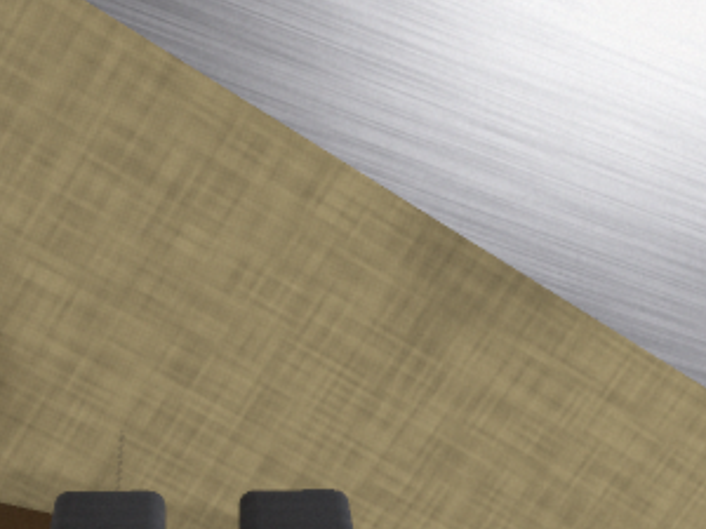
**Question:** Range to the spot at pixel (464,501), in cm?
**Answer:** Approximately 19.5 centimetres.

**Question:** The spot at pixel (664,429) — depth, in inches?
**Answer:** Approximately 7.8 inches.

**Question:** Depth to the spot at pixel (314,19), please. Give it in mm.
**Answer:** Approximately 170 millimetres.

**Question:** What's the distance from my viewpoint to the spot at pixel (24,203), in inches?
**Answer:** Approximately 6.6 inches.

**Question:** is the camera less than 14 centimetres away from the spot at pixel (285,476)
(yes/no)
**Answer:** No.

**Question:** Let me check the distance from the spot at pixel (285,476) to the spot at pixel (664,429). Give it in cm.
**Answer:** Approximately 5.8 centimetres.

